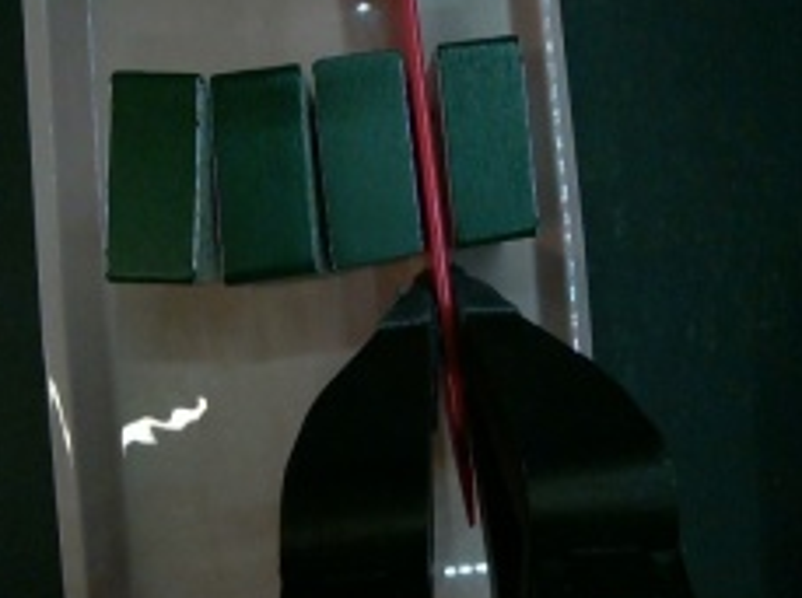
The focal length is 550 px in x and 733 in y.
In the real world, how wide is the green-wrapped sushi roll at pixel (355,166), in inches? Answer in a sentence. From the image, the width of the green-wrapped sushi roll at pixel (355,166) is estimated at 0.8 in.
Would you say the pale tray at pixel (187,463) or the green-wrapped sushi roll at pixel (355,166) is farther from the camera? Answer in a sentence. Between the green-wrapped sushi roll at pixel (355,166) and the pale tray at pixel (187,463), the one that lies farther from the camera is the pale tray.
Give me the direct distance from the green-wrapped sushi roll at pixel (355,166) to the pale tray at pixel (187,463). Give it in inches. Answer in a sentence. Between the green-wrapped sushi roll at pixel (355,166) and the pale tray at pixel (187,463), the distance is 3.2 in.
